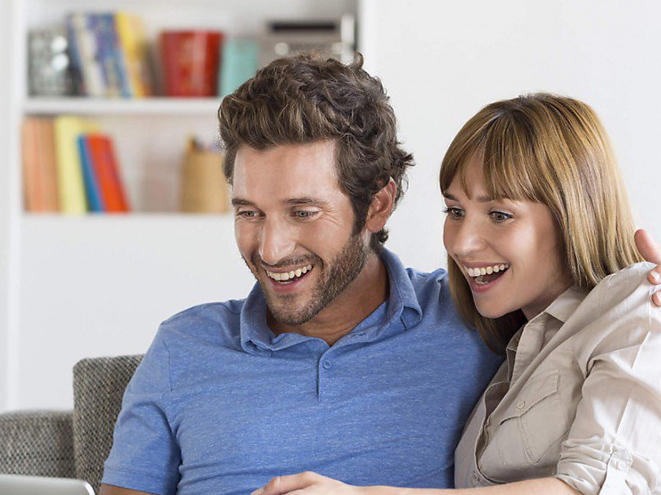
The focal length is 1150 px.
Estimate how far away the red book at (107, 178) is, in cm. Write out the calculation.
Edges: (95, 132), (117, 214)
Real size ≈ 26.7 cm
Size in the image = √((117 − 95)² + (214 − 132)²) = 85 px
Depth = focal length × real size / size in the image = 1150 × 26.7 / 85 = 361.2 cm
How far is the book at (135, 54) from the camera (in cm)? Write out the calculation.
Edges: (127, 13), (142, 98)
Real size ≈ 27.4 cm
Size in the image = √((142 − 127)² + (98 − 13)²) = 86 px
Depth = focal length × real size / size in the image = 1150 × 27.4 / 86 = 366.4 cm
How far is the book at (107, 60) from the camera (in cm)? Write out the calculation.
Edges: (101, 12), (118, 96)
Real size ≈ 27.1 cm
Size in the image = √((118 − 101)² + (96 − 12)²) = 86 px
Depth = focal length × real size / size in the image = 1150 × 27.1 / 86 = 362.4 cm
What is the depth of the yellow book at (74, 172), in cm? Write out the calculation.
Edges: (72, 116), (72, 215)
Real size ≈ 31.0 cm
Size in the image = 215 − 116 = 99 px
Depth = focal length × real size / size in the image = 1150 × 31.0 / 99 = 360.1 cm
